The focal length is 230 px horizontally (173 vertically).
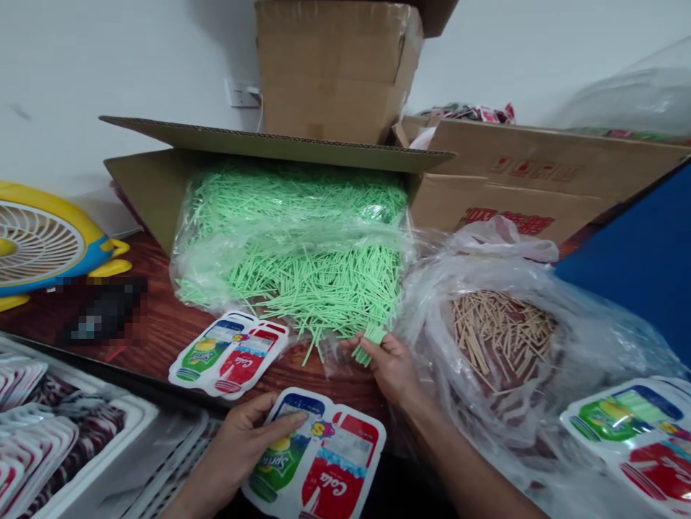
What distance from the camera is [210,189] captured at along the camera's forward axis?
1.628ft

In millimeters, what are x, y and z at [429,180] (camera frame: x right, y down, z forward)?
(170, -214, 469)

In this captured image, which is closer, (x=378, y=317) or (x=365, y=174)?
(x=378, y=317)

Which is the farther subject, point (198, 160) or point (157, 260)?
point (157, 260)

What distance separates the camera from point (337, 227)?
52.0cm

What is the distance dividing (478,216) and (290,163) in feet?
1.792

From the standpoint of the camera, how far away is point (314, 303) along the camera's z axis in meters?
0.438

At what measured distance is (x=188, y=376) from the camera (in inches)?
12.62

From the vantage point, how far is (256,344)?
14.40 inches

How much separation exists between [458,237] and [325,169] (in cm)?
38.8

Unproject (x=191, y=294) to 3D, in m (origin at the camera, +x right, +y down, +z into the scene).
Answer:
(-0.306, 0.092, 0.439)

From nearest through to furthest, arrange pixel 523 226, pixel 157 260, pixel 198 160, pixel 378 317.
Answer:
pixel 378 317 < pixel 198 160 < pixel 157 260 < pixel 523 226

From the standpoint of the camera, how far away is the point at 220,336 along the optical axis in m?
0.370

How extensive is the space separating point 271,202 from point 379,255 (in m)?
0.296

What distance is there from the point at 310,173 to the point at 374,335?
0.516 m

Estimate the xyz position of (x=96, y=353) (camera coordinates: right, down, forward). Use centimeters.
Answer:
(-40.2, 20.1, 34.9)

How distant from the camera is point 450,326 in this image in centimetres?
44.9

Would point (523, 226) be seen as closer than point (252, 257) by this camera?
No

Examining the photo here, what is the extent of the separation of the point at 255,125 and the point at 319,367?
1058mm

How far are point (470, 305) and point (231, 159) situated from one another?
0.726 metres

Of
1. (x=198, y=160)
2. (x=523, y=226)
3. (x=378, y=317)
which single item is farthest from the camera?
(x=523, y=226)

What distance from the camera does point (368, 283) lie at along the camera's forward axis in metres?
0.503

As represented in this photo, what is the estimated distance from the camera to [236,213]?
500mm
